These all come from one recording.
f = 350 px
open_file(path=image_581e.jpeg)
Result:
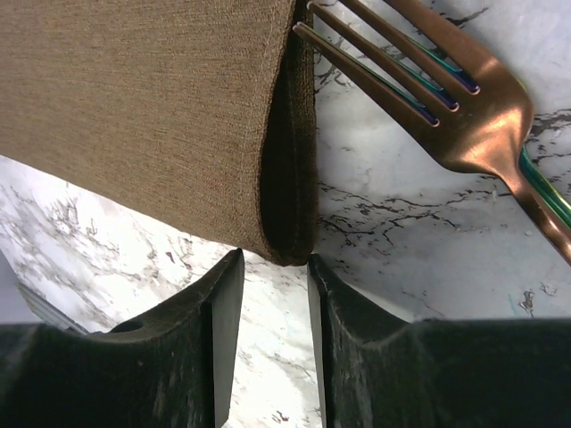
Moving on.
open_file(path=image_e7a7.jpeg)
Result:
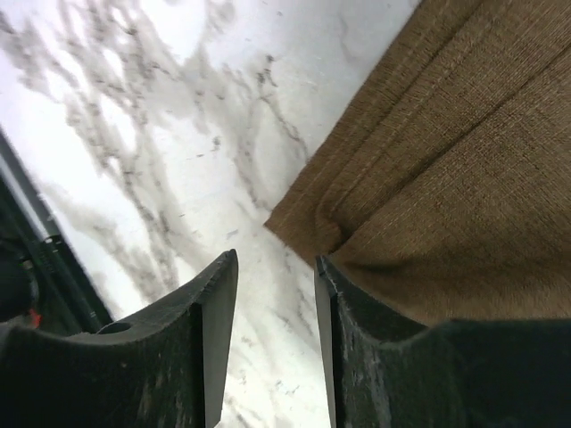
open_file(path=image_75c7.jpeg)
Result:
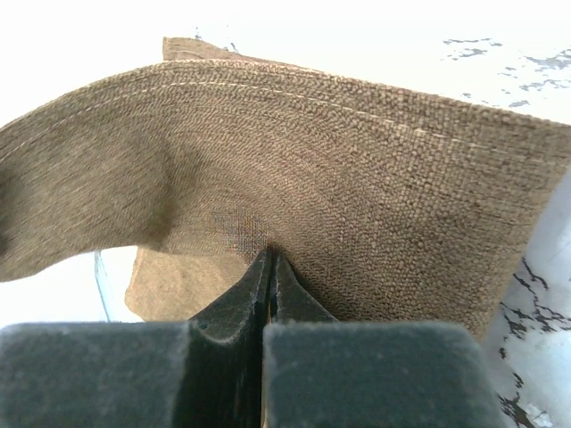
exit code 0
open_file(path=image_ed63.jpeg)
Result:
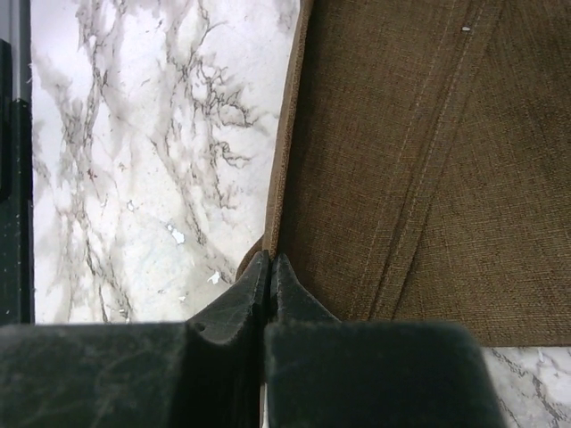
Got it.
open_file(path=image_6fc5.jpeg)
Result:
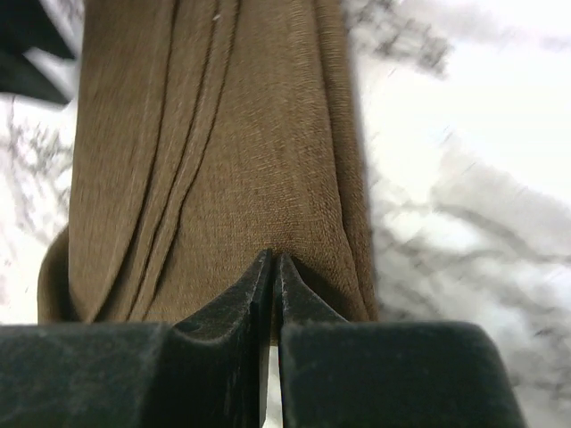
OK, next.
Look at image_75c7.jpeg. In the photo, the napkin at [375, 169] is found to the right of the gripper.
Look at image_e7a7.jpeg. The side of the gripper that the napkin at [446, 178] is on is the right.
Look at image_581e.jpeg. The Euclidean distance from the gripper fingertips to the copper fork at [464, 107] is 0.092 m.
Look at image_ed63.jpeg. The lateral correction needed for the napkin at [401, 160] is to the right.
